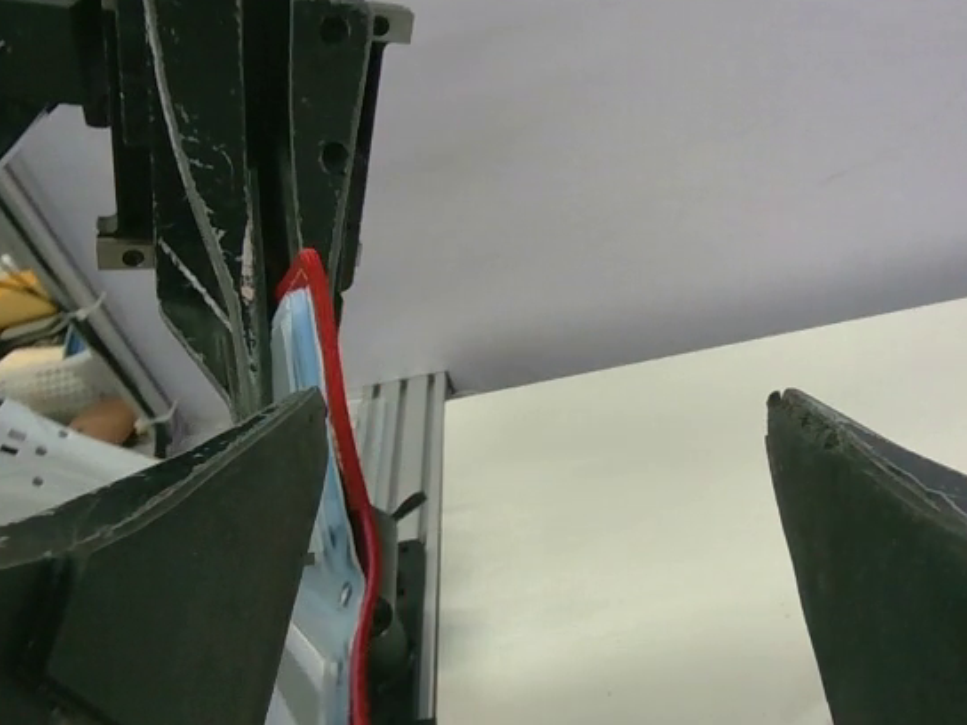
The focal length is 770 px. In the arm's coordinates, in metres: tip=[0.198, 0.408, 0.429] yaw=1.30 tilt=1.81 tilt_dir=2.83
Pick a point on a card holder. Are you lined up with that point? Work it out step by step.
Card holder: at (322, 368)
Going straight down, the gripper lands: below the picture
Offset right in the picture ≈ -0.047 m
Offset up in the picture ≈ 0.016 m
Picture right, in the arm's axes = (cos(yaw), sin(yaw)) = (cos(1.30), sin(1.30)) = (0.267, 0.964)
Picture up, in the arm's axes = (-sin(yaw), cos(yaw)) = (-0.964, 0.267)
Move = offset right × picture right + offset up × picture up = -0.047 × (0.267, 0.964) + 0.016 × (-0.964, 0.267) = (-0.028, -0.041) m
Goal = tip + move = (0.198, 0.408) + (-0.028, -0.041) = (0.170, 0.367) m
Distance to move = √((-0.028)² + (-0.041)²) = 0.050 m
Lined up (within 0.02 m)? 0.050 ≥ 0.02, so no
